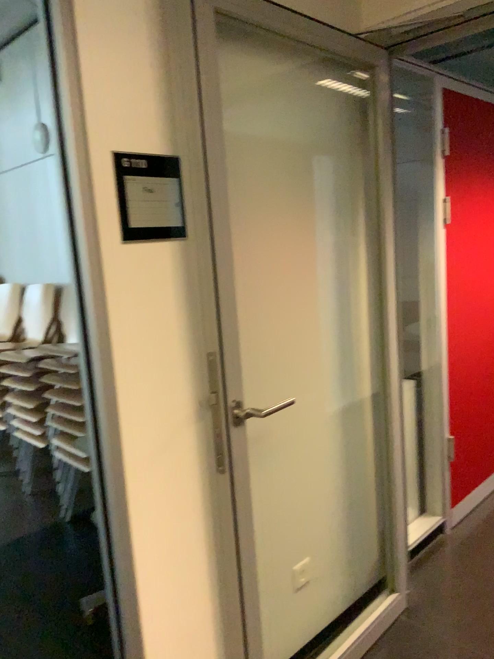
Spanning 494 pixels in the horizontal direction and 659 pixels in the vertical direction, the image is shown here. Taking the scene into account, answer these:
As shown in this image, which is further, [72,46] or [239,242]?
[239,242]

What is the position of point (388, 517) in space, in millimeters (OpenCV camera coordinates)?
(603, 825, 2320)

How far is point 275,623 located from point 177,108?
1.63 meters

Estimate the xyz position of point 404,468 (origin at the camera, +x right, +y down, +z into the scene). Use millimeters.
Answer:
(753, 697, 2615)

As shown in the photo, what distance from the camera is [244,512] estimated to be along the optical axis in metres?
1.45

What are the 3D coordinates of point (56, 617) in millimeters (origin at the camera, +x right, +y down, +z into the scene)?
(-781, 1219, 2264)

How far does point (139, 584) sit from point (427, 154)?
6.96 ft

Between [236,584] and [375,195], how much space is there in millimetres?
1334

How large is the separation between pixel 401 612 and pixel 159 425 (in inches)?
54.6

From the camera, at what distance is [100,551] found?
1.45m

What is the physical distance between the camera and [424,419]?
269 centimetres

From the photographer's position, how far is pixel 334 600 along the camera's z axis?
2104mm

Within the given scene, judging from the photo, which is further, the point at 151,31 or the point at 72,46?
the point at 151,31

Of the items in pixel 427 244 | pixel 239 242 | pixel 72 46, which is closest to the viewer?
pixel 72 46

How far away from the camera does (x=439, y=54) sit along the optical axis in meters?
2.42

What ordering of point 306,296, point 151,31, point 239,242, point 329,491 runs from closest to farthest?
point 151,31, point 239,242, point 306,296, point 329,491

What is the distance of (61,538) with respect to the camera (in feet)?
9.50

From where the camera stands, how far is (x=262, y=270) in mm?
1711

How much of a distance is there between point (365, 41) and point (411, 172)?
0.76 meters

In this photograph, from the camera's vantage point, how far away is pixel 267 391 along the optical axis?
1761 millimetres

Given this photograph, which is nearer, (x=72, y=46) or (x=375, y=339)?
(x=72, y=46)

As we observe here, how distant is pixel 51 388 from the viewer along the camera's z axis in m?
2.83

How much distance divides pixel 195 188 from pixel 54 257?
1.81 meters
